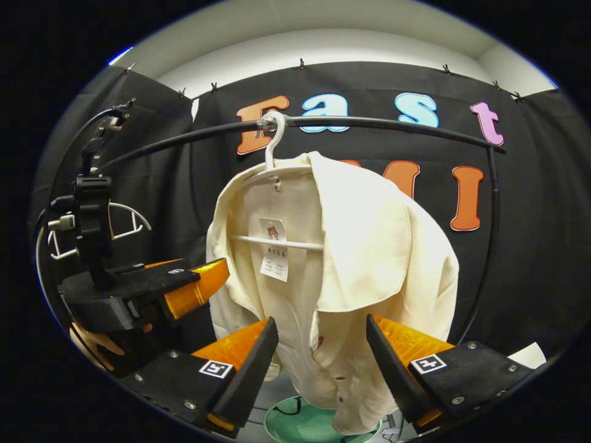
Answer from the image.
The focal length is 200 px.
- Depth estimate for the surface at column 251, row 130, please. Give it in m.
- 0.257 meters
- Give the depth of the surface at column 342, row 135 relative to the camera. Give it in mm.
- 749 millimeters
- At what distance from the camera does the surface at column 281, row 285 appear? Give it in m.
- 0.304 meters
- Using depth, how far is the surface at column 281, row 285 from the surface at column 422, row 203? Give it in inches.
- 26.9 inches
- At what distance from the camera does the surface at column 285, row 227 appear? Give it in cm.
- 26.8 centimeters
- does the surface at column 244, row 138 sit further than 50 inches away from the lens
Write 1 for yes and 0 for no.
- 0
